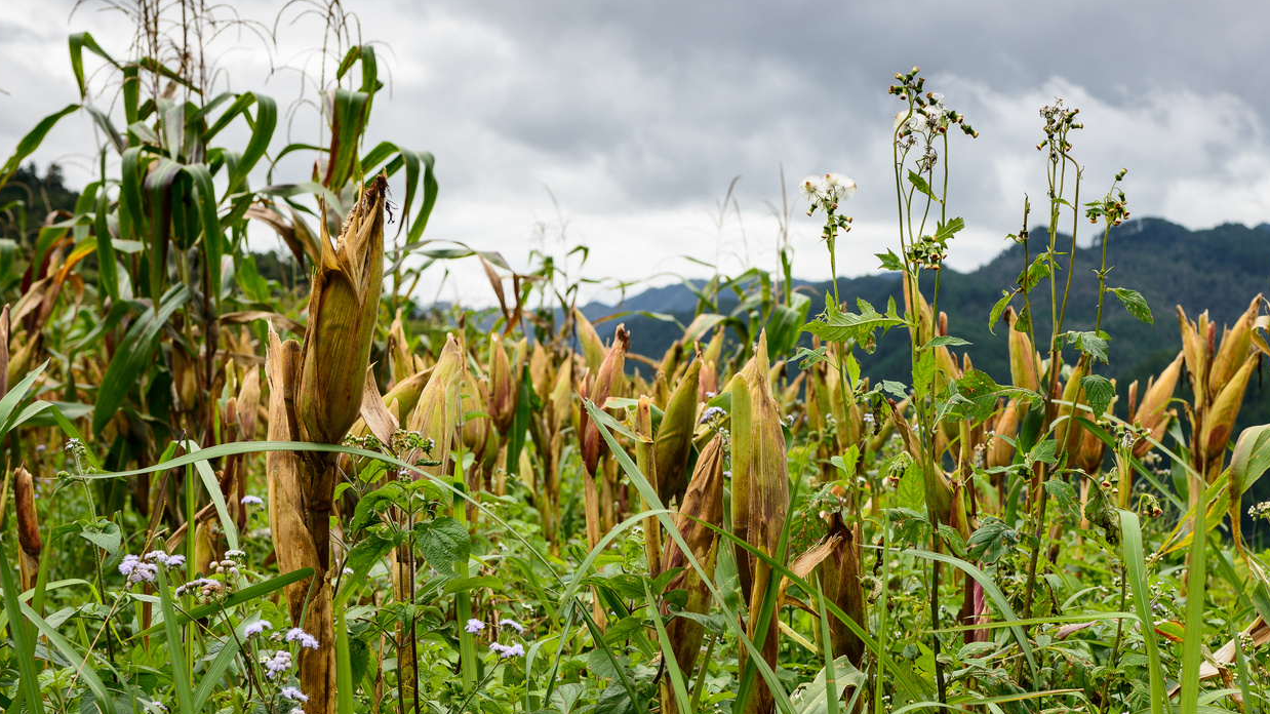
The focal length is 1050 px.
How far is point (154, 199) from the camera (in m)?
1.76
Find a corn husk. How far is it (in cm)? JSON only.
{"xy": [757, 532], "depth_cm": 86.8}
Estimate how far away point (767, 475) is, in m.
0.86
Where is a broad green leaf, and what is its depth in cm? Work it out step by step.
Position in the image: (132, 355)
Edge pixels: (92, 434), (180, 285)
Span in pixels = sqrt((180 - 92)^2 + (434 - 285)^2) = 173 px
True span ≈ 28.3 cm
Depth = focal length * true span / span in pixels = 1050 * 28.3 / 173 = 171.8 cm
